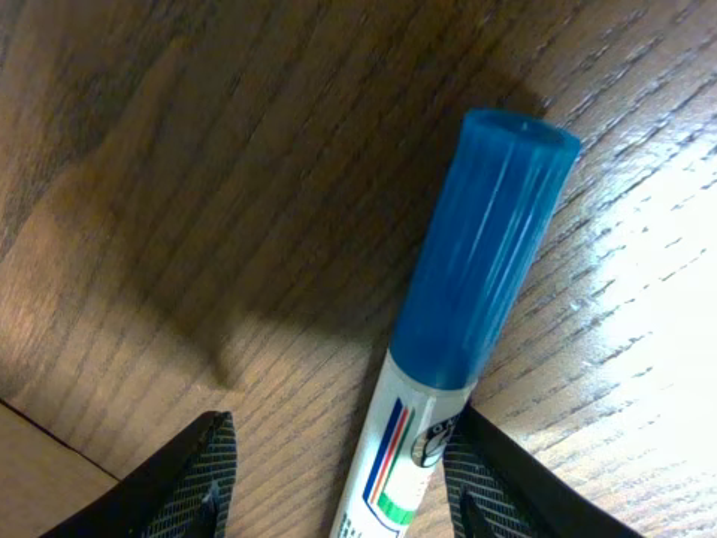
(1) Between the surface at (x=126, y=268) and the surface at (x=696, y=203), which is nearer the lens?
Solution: the surface at (x=696, y=203)
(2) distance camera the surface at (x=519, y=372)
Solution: approximately 8.8 centimetres
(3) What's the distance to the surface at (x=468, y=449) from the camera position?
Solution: approximately 8.0 centimetres
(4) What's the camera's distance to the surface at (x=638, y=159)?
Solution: approximately 6.6 centimetres
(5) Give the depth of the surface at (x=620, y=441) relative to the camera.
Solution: approximately 9.0 centimetres
